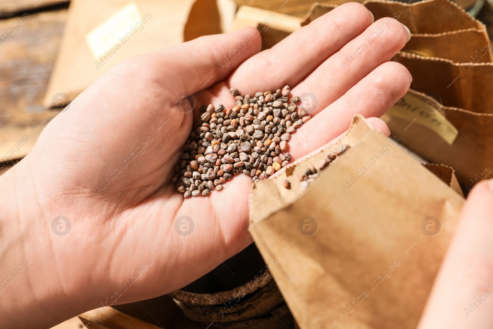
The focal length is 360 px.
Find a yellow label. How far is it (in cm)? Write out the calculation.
Pixel: (424, 115)
Edges: (398, 101), (458, 133)
Size in the image = √((458 − 398)² + (133 − 101)²) = 68 px
Actual size ≈ 4.3 cm
Distance from the camera = focal length × actual size / size in the image = 360 × 4.3 / 68 = 22.8 cm
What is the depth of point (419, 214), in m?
0.13
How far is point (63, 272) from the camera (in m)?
0.18
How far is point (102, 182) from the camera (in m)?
0.19
